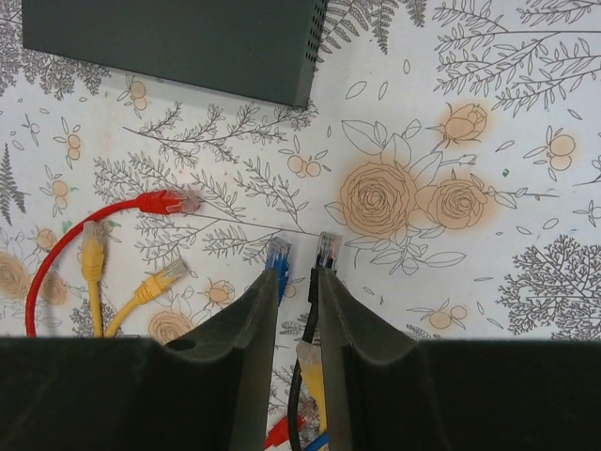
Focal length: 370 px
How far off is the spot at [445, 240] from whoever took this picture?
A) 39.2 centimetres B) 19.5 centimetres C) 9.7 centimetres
B
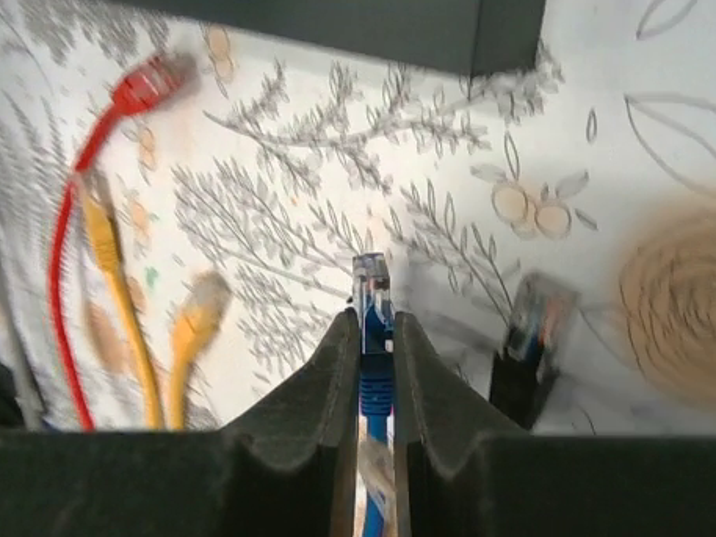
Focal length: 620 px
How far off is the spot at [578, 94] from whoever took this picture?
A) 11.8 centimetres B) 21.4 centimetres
A
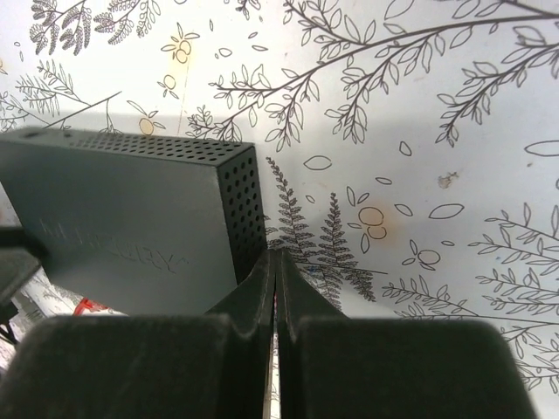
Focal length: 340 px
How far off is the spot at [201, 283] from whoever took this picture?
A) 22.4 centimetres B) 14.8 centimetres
B
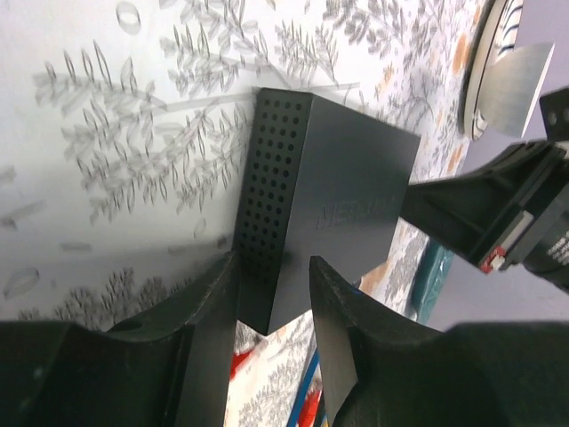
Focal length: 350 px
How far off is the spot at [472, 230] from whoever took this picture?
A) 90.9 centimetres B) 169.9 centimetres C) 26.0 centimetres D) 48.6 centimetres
C
